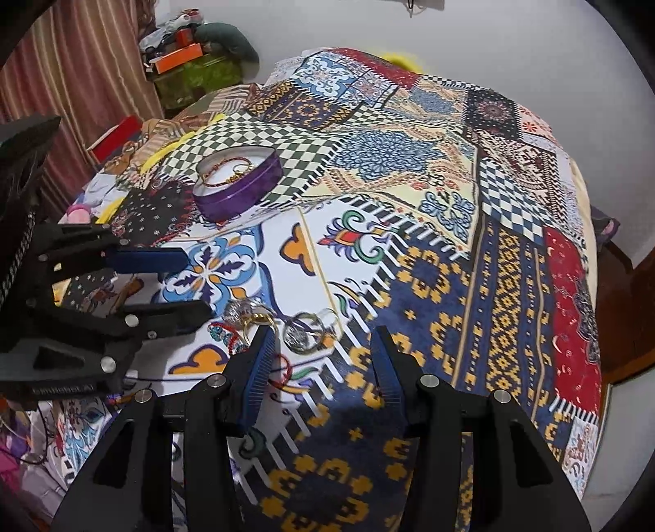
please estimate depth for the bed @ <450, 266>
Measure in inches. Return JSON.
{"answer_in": 6.4}
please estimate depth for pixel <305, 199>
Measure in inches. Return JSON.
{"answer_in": 9.1}
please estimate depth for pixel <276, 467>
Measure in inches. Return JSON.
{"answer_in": 3.1}
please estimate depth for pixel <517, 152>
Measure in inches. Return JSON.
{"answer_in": 13.7}
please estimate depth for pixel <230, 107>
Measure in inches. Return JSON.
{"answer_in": 31.4}
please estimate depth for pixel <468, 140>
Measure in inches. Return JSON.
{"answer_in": 11.6}
